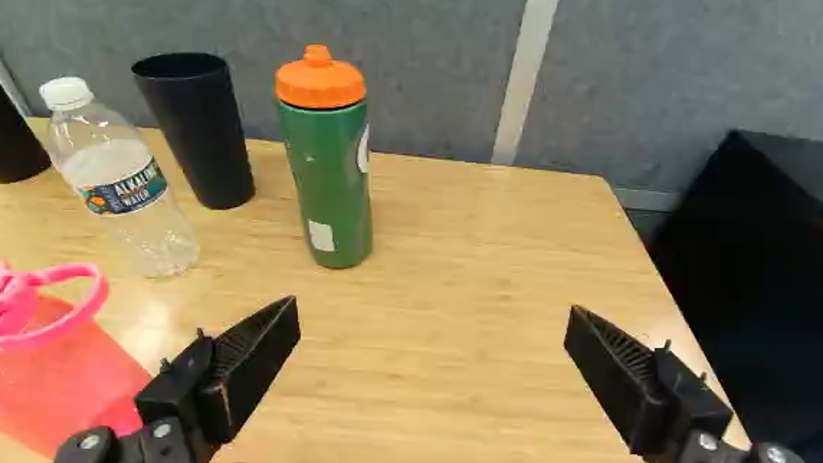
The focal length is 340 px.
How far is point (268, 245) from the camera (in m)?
0.40
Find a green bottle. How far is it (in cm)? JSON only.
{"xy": [327, 183], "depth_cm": 30.7}
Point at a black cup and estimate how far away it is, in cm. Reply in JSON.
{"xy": [200, 134], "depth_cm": 36.9}
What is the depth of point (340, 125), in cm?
27.8
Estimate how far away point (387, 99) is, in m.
0.56
